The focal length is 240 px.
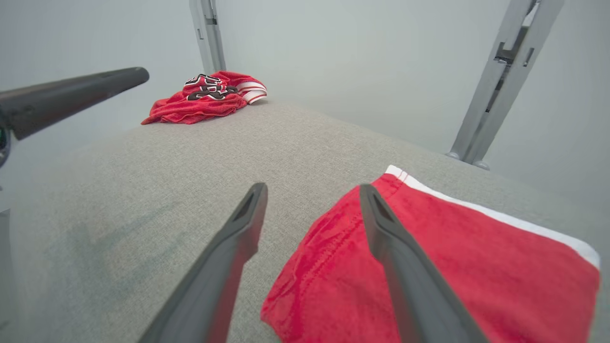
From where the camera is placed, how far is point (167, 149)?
1.176ft

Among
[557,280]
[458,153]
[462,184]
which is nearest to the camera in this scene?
[557,280]

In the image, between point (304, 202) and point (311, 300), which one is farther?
point (304, 202)

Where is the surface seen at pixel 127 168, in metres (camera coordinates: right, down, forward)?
(-0.250, -0.004, 0.325)

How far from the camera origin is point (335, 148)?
0.356 m

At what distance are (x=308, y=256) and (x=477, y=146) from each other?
1.976 feet

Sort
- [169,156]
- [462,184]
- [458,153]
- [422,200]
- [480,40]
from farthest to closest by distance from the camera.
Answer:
[458,153] > [480,40] > [169,156] > [462,184] > [422,200]

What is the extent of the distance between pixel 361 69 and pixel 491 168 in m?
0.423

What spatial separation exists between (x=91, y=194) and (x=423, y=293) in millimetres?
380

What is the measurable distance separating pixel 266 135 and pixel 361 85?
16.86 inches

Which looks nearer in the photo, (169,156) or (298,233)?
(298,233)

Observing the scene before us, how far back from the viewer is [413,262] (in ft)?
0.225

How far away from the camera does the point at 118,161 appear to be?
0.342m

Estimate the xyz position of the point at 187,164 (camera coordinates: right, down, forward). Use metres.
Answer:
(-0.163, -0.010, 0.324)

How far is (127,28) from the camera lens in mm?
721

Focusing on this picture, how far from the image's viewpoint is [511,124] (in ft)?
1.652

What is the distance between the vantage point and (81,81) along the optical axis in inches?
5.27

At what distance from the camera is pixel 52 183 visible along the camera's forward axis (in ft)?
1.046

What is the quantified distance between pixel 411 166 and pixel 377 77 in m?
0.420

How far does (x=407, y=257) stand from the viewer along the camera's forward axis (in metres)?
0.071

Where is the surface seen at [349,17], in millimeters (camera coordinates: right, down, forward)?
(121, -415, 623)

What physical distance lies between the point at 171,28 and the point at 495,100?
3.333ft
